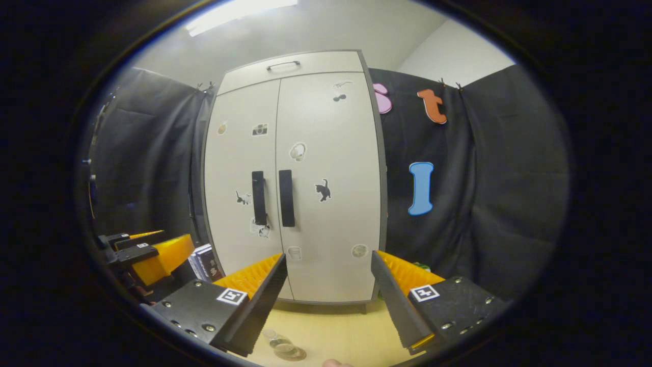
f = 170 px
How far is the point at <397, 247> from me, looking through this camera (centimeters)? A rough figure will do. 73
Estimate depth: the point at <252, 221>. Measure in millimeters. 381
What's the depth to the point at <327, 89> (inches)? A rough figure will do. 14
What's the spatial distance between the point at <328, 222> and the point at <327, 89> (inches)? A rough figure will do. 15
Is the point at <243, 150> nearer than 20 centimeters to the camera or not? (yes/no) No.
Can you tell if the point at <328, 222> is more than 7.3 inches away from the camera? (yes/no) Yes.
